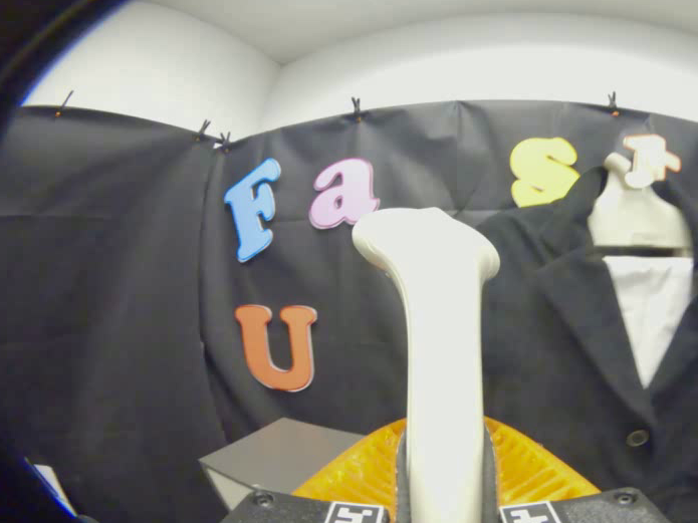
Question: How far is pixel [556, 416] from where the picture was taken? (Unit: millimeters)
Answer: Maybe 221 mm.

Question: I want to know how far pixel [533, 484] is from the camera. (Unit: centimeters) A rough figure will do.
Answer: 6 cm.

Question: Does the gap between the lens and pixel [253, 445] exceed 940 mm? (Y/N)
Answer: N

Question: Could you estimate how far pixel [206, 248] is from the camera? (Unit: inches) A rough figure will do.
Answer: Around 42 in.

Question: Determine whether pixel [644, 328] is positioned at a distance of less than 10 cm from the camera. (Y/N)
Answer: N

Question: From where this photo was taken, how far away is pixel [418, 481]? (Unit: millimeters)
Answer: Depth: 78 mm.

